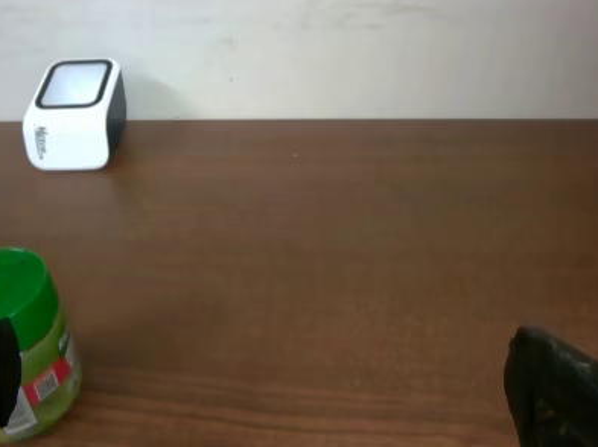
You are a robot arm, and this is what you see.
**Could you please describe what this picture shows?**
A mostly bare brown surface against a pale wall holds a white object with a dark-framed square face at the upper left and a green-lidded jar at the lower left, with dark gripper tips at the lower edges.

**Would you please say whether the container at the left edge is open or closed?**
The container is closed with its lid on.

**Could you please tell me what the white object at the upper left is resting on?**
It is resting on a brown, wood-look surface.

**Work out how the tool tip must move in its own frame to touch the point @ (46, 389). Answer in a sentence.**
The move is 4.1 inches left, 5.4 inches down and 4.3 inches forward.

